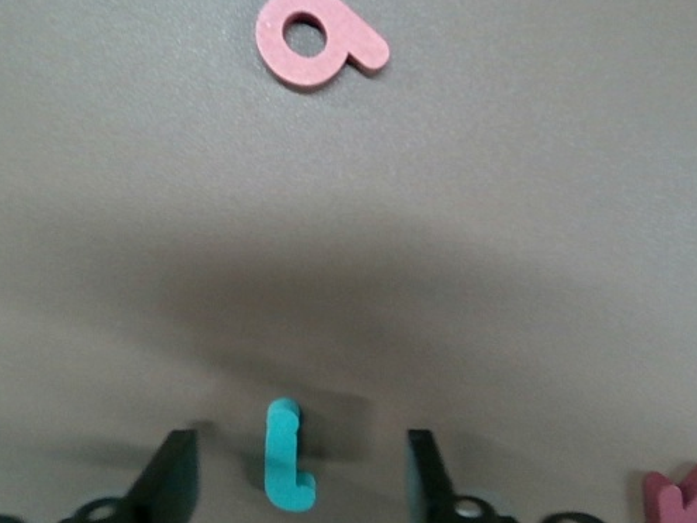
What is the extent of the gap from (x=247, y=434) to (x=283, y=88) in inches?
4.00

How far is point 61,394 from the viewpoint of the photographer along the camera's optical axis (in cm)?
15.7

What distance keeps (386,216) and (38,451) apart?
4.88 inches

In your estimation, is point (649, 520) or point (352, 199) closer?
point (352, 199)

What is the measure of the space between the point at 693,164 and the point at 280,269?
12.4 cm

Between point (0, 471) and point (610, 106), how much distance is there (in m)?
0.207

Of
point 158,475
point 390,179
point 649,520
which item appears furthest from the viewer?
point 649,520

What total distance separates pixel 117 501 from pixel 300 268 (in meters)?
0.073

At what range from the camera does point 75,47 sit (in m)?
0.140

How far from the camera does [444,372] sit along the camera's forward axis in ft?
0.545

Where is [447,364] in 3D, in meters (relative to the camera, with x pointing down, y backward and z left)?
(0.031, -0.166, -0.030)

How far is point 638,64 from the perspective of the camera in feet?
0.503

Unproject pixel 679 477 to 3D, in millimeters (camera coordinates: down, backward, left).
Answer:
(70, -180, -108)

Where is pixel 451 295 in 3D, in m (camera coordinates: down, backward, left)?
(0.010, -0.162, -0.030)

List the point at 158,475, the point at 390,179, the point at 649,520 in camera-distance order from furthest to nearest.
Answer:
the point at 649,520
the point at 390,179
the point at 158,475

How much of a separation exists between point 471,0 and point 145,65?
0.089 m

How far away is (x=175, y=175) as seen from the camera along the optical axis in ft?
0.488

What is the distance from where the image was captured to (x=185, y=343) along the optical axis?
0.158 meters

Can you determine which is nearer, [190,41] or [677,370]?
[190,41]

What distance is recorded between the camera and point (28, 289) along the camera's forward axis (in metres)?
0.151

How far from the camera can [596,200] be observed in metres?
0.160

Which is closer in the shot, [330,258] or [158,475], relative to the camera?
[158,475]

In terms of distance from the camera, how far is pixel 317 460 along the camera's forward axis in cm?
16.8
